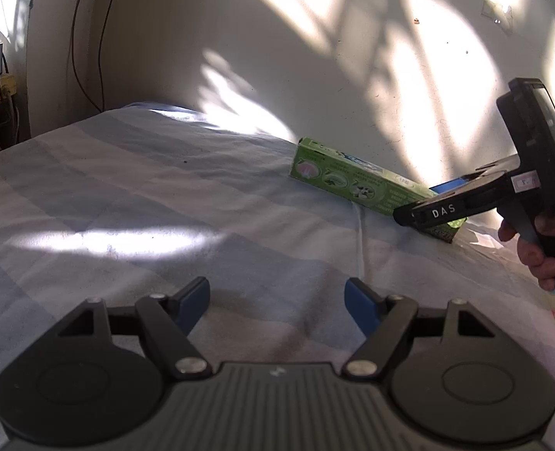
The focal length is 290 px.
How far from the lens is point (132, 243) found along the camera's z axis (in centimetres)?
17.2

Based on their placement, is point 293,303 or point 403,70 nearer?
point 293,303

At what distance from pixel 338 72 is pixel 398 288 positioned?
0.920 feet

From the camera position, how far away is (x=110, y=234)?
173mm

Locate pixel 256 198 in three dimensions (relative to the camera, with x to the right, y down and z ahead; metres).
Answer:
(-0.018, -0.023, 0.251)

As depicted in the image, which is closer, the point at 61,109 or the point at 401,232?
the point at 401,232

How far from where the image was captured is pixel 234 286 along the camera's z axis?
0.551ft

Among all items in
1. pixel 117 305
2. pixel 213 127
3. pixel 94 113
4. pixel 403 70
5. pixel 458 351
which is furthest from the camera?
pixel 94 113

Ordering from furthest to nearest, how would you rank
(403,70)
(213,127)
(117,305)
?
(213,127), (403,70), (117,305)

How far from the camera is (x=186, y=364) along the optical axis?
0.06 m

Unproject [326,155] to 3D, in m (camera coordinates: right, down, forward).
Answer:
(0.050, -0.071, 0.283)

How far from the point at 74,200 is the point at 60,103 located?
0.36m

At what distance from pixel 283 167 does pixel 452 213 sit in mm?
187

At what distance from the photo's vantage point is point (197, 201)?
0.23m

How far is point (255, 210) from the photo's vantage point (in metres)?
0.24

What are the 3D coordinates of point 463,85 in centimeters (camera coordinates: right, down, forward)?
(24.7, -18.3, 29.0)

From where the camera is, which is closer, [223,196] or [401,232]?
[223,196]

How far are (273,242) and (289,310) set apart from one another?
0.201 feet

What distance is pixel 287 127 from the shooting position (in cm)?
39.6

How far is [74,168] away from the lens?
0.22 metres

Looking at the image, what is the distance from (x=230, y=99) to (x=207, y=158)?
15.3 cm

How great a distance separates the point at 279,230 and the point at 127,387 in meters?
0.18

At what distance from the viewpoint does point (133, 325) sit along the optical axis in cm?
8.6
